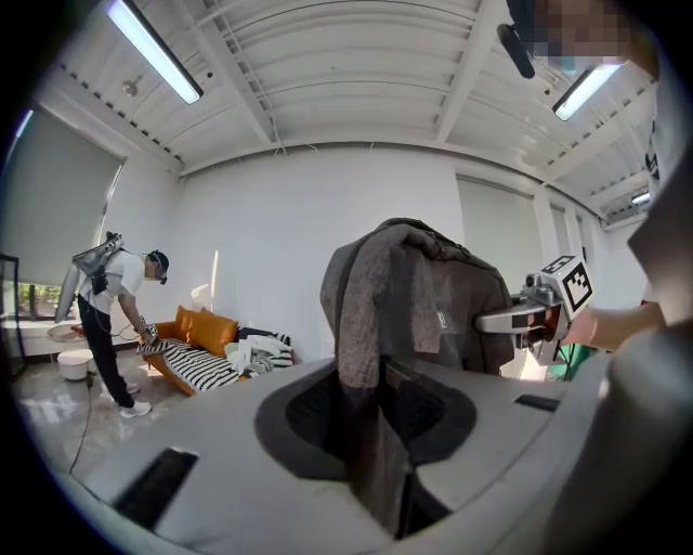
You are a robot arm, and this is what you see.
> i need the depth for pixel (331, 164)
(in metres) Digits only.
1.58
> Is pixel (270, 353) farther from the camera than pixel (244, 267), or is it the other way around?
pixel (244, 267)
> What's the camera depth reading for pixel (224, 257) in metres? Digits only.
1.54
